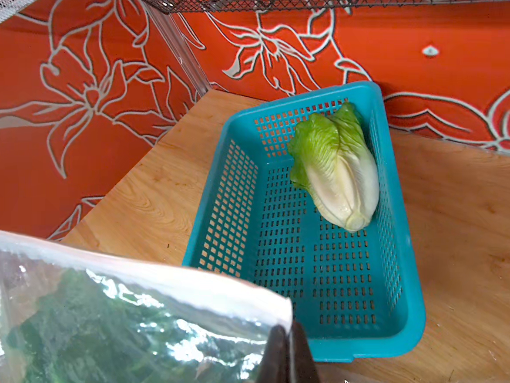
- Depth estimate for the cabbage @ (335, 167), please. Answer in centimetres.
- The camera is 39.1 cm from the cabbage @ (335, 167).
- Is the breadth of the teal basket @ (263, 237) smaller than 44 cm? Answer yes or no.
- Yes
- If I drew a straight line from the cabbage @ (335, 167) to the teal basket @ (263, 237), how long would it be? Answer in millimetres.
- Somewhere around 164 mm.
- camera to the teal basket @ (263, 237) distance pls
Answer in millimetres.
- The depth is 468 mm.
